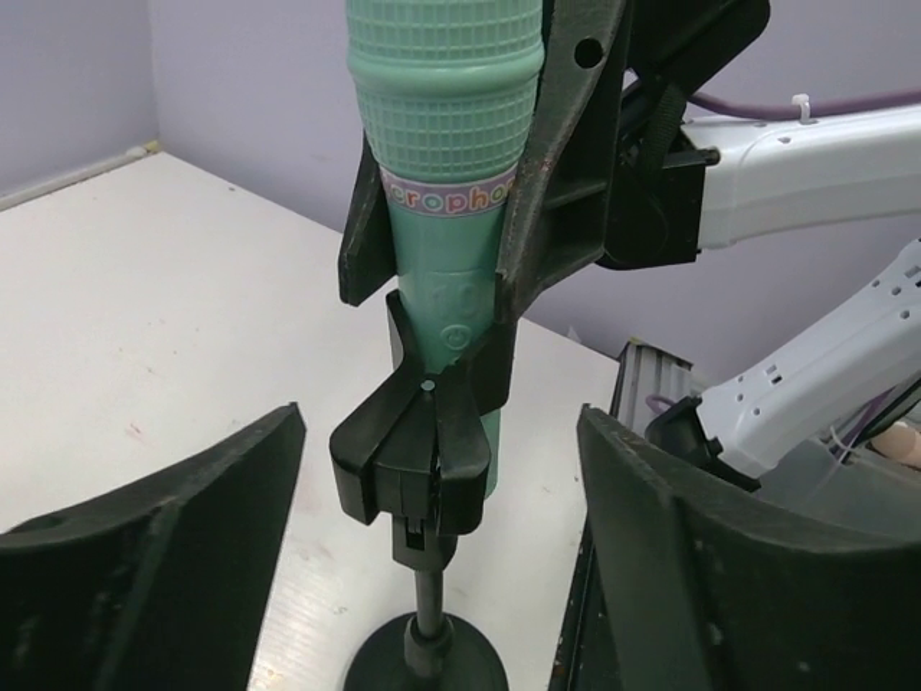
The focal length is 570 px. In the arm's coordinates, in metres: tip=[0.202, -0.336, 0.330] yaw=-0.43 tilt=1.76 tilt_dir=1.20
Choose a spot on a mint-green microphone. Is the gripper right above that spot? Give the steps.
Mint-green microphone: pixel (446, 71)
Going straight down, the gripper lands at: (440, 423)
Offset right in the image ~ -0.018 m
Offset up in the image ~ 0.023 m
Image right, in the arm's axes = (cos(yaw), sin(yaw)) = (cos(-0.43), sin(-0.43)) = (0.909, -0.417)
Image up, in the arm's axes = (-sin(yaw), cos(yaw)) = (0.417, 0.909)
Move = offset right * image right + offset up * image up = -0.018 * (0.909, -0.417) + 0.023 * (0.417, 0.909) = (-0.007, 0.028) m
Goal = tip + move = (0.202, -0.336) + (-0.007, 0.028) = (0.195, -0.308) m
Distance to move = sqrt((-0.007)**2 + 0.028**2) = 0.029 m
Lined up (within 0.02 m)? 0.029 >= 0.02, so no
